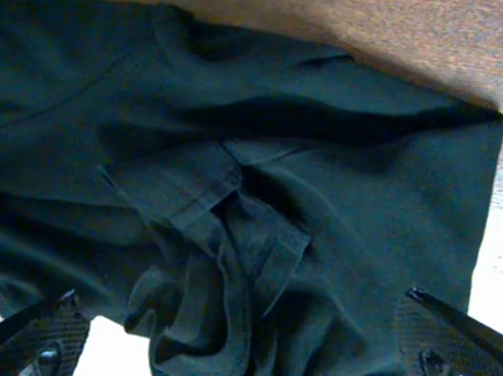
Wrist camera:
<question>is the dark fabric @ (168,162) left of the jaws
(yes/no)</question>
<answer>Yes.</answer>
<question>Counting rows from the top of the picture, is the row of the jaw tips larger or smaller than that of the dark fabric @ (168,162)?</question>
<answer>Larger.</answer>
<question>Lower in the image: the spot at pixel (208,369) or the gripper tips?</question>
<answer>The spot at pixel (208,369).</answer>
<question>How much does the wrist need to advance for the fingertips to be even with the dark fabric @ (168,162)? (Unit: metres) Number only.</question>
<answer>0.096</answer>
